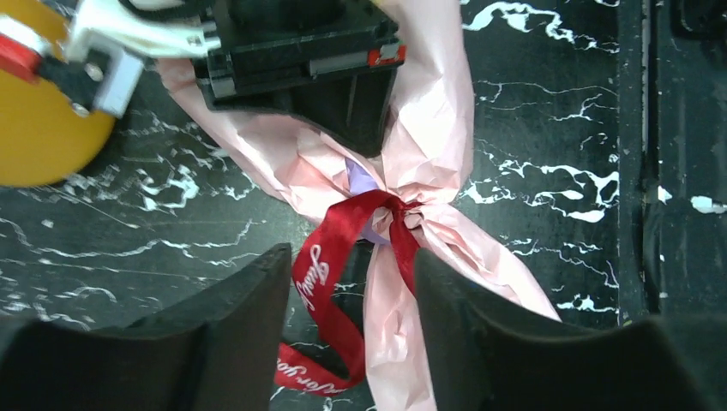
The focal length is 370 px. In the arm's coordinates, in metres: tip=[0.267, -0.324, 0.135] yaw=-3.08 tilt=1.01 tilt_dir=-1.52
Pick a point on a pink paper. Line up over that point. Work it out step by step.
Pink paper: at (286, 154)
Spot straight below the gripper: (350, 253)
Offset right in the image ≈ -0.040 m
Offset up in the image ≈ 0.063 m
Image right, in the arm's axes = (cos(yaw), sin(yaw)) = (cos(-3.08), sin(-3.08)) = (-0.998, -0.062)
Image up, in the arm's axes = (-sin(yaw), cos(yaw)) = (0.062, -0.998)
Move = offset right * image right + offset up * image up = -0.040 * (-0.998, -0.062) + 0.063 * (0.062, -0.998) = (0.044, -0.060) m
New position = tip + move = (0.267, -0.324) + (0.044, -0.060) = (0.311, -0.384) m
Distance to move = sqrt(0.044^2 + (-0.060)^2) = 0.074 m
Lined up to begin with (within 0.02 m)? 0.074 >= 0.02, so no
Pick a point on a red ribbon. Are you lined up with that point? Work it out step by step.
Red ribbon: at (319, 265)
Spot straight below the gripper: (350, 253)
Offset right in the image ≈ -0.016 m
Offset up in the image ≈ -0.005 m
Image right, in the arm's axes = (cos(yaw), sin(yaw)) = (cos(-3.08), sin(-3.08)) = (-0.998, -0.062)
Image up, in the arm's axes = (-sin(yaw), cos(yaw)) = (0.062, -0.998)
Move = offset right * image right + offset up * image up = -0.016 * (-0.998, -0.062) + (-0.005) * (0.062, -0.998) = (0.016, 0.006) m
New position = tip + move = (0.267, -0.324) + (0.016, 0.006) = (0.283, -0.318) m
Distance to move = sqrt(0.016^2 + 0.006^2) = 0.017 m
Lined up (within 0.02 m)? 0.017 < 0.02, so yes
